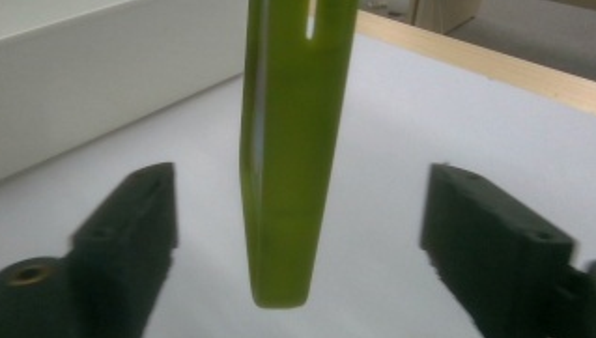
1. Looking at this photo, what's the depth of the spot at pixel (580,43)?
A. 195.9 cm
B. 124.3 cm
A. 195.9 cm
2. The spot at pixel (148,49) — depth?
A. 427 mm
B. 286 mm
B. 286 mm
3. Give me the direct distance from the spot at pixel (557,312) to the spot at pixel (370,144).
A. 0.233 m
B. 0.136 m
A. 0.233 m
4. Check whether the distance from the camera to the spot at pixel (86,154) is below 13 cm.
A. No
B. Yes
A. No
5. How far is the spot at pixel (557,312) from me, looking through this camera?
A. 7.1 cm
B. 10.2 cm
A. 7.1 cm
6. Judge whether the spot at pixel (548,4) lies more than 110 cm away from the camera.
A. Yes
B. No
A. Yes
